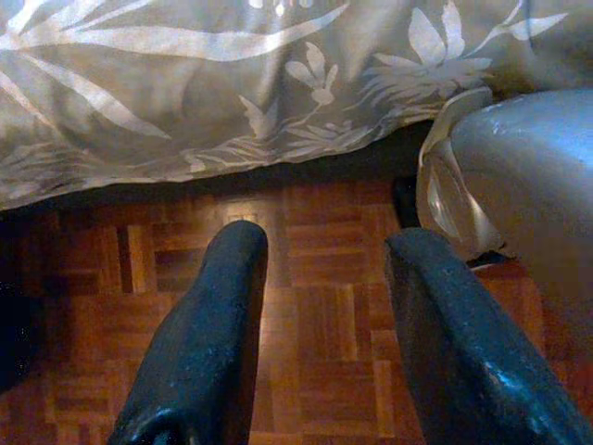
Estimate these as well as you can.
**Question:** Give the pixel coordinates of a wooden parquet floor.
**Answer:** column 315, row 324

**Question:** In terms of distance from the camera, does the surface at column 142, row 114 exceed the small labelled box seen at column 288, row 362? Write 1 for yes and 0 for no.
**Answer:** not in view

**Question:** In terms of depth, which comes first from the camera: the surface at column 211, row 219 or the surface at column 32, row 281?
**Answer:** the surface at column 211, row 219

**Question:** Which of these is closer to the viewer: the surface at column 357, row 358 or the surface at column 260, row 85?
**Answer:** the surface at column 260, row 85

